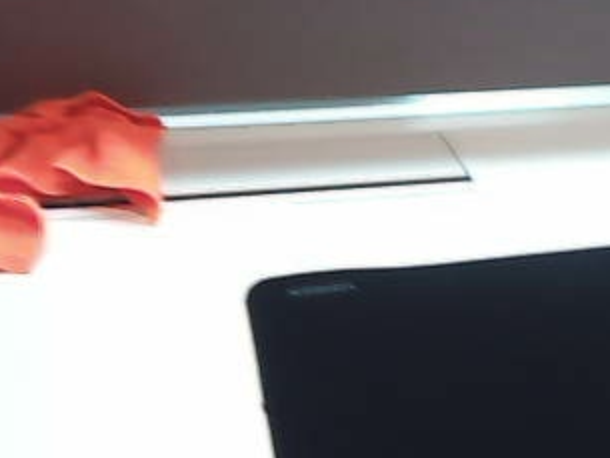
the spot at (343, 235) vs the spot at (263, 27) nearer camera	The spot at (343, 235).
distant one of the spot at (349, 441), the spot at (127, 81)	The spot at (127, 81).
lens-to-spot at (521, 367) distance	0.43 meters.
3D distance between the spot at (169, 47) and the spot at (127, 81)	0.04 meters.
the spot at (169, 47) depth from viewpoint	0.70 meters.
